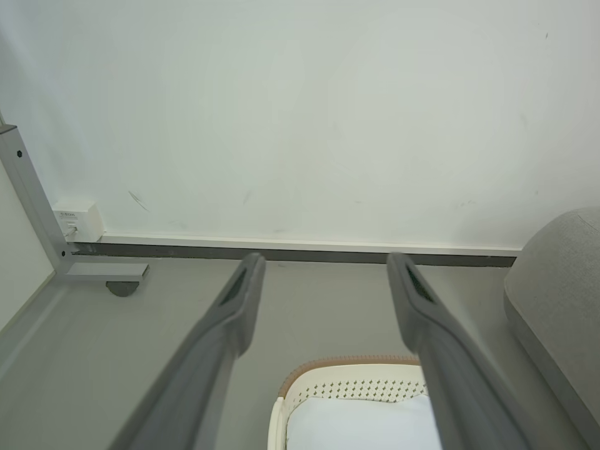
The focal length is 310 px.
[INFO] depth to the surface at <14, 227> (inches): 22.8
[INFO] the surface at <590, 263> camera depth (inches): 18.2
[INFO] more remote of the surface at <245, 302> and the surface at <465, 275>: surface at <465, 275>
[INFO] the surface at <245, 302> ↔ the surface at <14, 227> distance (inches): 28.0
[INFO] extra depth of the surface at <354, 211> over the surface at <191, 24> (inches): 8.4
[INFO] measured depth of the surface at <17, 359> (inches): 23.2
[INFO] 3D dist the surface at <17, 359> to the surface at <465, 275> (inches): 42.7
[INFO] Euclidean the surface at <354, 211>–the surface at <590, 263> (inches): 19.3
